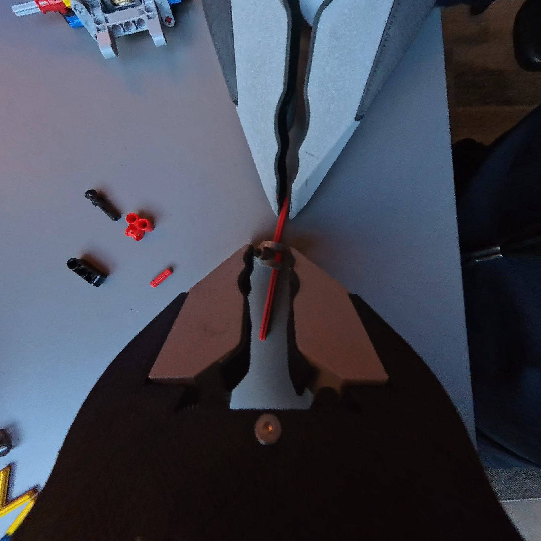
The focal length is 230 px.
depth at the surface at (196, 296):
93 millimetres.
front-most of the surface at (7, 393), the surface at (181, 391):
The surface at (181, 391).
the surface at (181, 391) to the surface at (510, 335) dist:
212 millimetres.
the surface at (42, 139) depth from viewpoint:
155 millimetres.
